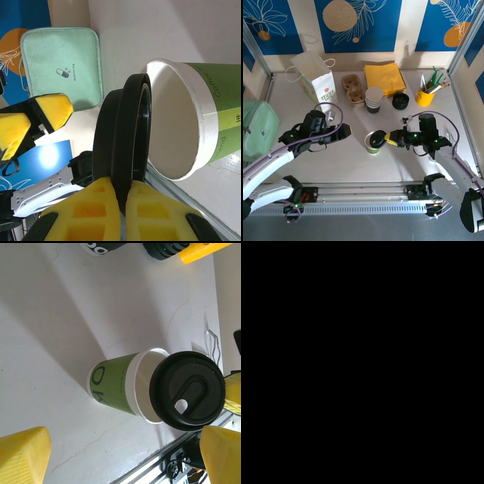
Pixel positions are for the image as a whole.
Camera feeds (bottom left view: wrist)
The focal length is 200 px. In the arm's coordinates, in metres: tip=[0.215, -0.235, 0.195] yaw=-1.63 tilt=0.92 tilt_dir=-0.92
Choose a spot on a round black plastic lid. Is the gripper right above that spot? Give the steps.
Round black plastic lid: at (188, 390)
Where the gripper would land: (12, 406)
Gap right in the image ≈ 0.120 m
Gap up in the image ≈ 0.017 m
Image right, in the arm's axes = (cos(yaw), sin(yaw)) = (cos(-1.63), sin(-1.63)) = (-0.059, -0.998)
Image up, in the arm's axes = (-sin(yaw), cos(yaw)) = (0.998, -0.059)
Move = gap right · image right + gap up · image up = 0.120 · (-0.059, -0.998) + 0.017 · (0.998, -0.059) = (0.010, -0.121) m
Target = tip + move = (0.215, -0.235) + (0.010, -0.121) = (0.225, -0.356) m
Length of the move = √(0.010² + (-0.121)²) = 0.121 m
Lined up (within 0.02 m)? 0.121 ≥ 0.02, so no
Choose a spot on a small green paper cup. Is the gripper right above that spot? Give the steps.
Small green paper cup: at (117, 386)
Where the gripper would land: (12, 406)
Gap right in the image ≈ 0.086 m
Gap up in the image ≈ 0.022 m
Image right, in the arm's axes = (cos(yaw), sin(yaw)) = (cos(-1.63), sin(-1.63)) = (-0.059, -0.998)
Image up, in the arm's axes = (-sin(yaw), cos(yaw)) = (0.998, -0.059)
Move = gap right · image right + gap up · image up = 0.086 · (-0.059, -0.998) + 0.022 · (0.998, -0.059) = (0.017, -0.087) m
Target = tip + move = (0.215, -0.235) + (0.017, -0.087) = (0.232, -0.322) m
Length of the move = √(0.017² + (-0.087)²) = 0.089 m
Lined up (within 0.02 m)? 0.089 ≥ 0.02, so no
